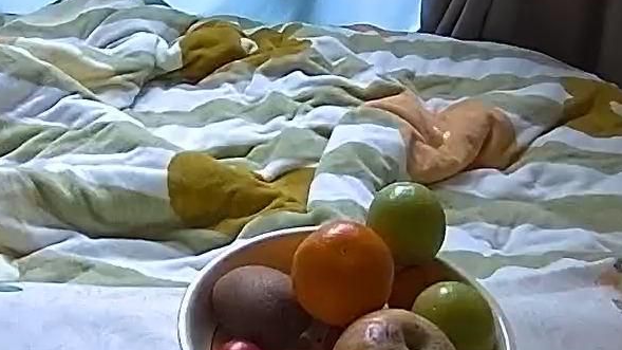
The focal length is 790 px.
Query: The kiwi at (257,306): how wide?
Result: roughly 4.6 cm
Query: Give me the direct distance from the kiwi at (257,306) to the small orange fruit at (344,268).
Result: It comes to 5.7 cm.
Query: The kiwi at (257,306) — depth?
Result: I'd estimate 44.8 cm.
